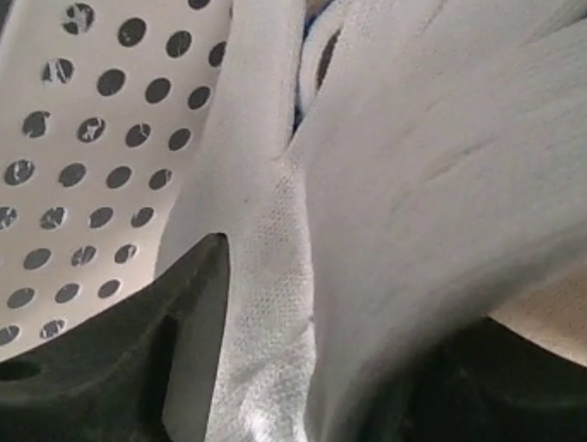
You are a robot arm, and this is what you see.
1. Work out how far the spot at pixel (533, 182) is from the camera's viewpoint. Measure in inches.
~4.0 inches.
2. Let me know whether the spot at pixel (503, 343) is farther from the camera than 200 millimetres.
No.
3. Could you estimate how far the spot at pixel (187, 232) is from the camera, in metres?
~0.181 metres.
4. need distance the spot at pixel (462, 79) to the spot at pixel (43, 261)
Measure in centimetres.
~13.7 centimetres.
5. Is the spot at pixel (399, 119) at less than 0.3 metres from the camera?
Yes.
